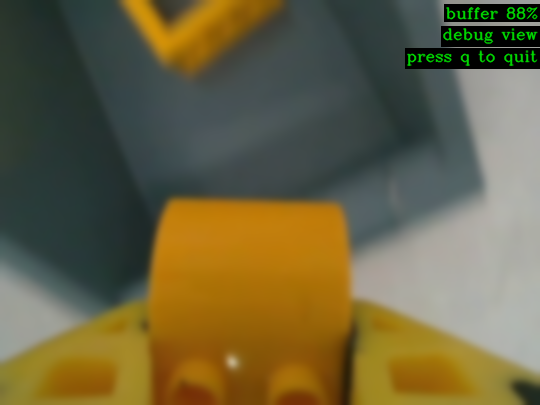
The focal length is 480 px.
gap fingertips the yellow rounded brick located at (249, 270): 2.6 centimeters
